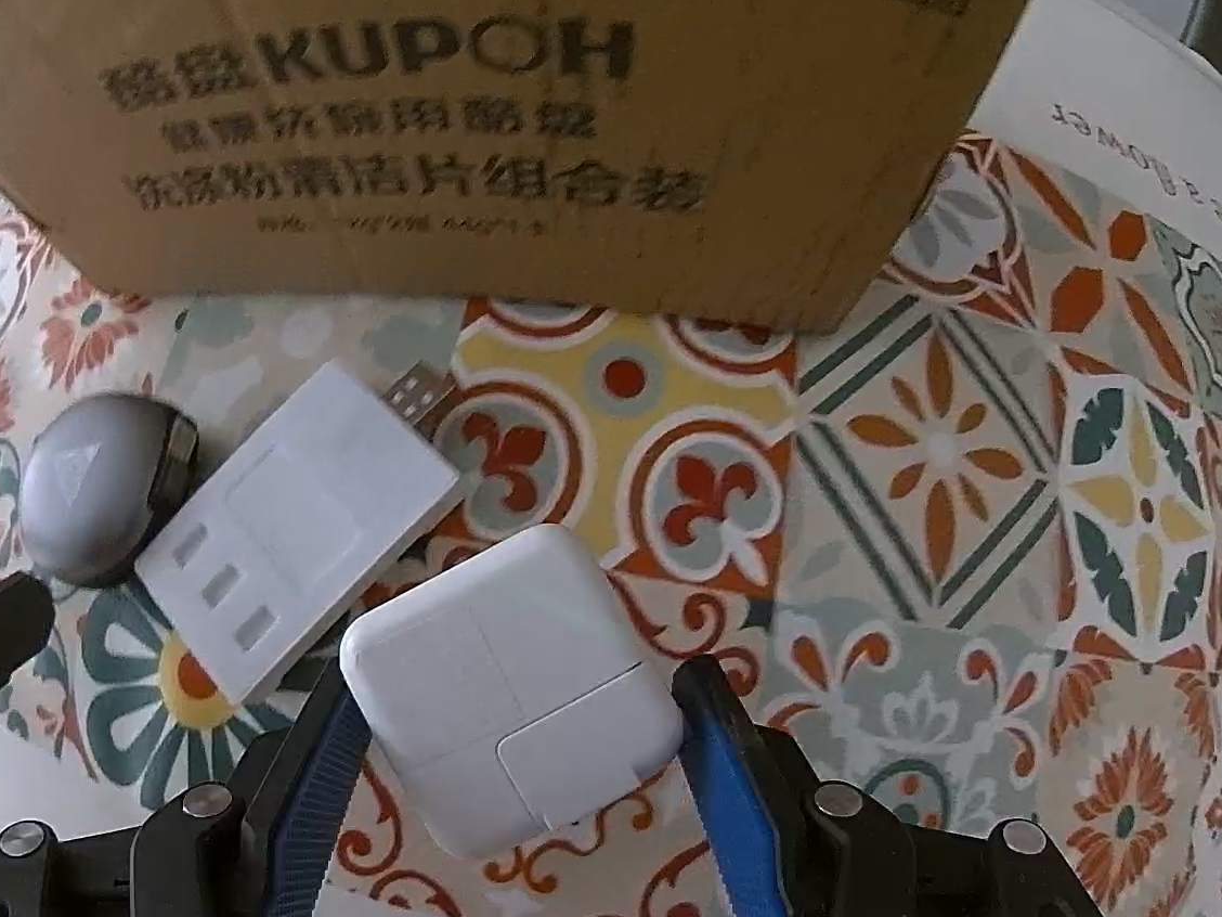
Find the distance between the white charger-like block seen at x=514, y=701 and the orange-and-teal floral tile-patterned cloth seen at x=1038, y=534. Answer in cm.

~15.9 cm

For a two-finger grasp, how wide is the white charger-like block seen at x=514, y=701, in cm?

~4.1 cm

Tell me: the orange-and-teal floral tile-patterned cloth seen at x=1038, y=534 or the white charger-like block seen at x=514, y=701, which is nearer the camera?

The white charger-like block

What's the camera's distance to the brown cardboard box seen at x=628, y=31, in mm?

~83 mm

